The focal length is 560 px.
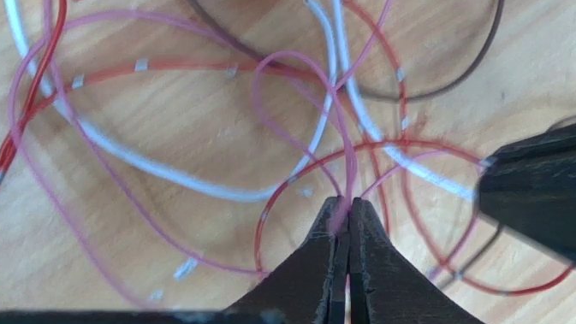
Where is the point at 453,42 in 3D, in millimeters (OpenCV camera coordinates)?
(51, -37, 166)

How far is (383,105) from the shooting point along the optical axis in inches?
6.43

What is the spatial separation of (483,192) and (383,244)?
0.089ft

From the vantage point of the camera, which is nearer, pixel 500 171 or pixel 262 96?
pixel 500 171

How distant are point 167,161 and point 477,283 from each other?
0.114 m

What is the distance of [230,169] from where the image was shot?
6.02 inches

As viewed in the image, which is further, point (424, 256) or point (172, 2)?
point (424, 256)

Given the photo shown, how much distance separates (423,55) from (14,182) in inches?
4.48

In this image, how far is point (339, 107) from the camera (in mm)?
159

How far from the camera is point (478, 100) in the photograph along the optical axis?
174 mm

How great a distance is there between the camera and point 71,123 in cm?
13.8

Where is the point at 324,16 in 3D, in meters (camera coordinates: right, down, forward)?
(0.010, -0.040, 0.152)

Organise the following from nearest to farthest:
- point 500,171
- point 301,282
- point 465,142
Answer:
point 301,282 < point 500,171 < point 465,142

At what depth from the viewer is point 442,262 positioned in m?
0.183

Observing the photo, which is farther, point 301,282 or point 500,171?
point 500,171

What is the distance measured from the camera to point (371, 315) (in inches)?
2.92

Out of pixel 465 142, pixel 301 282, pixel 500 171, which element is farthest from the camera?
pixel 465 142

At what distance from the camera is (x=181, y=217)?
151mm

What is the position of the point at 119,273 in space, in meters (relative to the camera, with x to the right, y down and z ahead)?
(-0.043, 0.029, 0.150)

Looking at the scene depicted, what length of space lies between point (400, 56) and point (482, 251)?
76 mm

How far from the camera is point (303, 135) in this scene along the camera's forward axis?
0.157 m

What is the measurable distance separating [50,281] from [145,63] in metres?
0.059
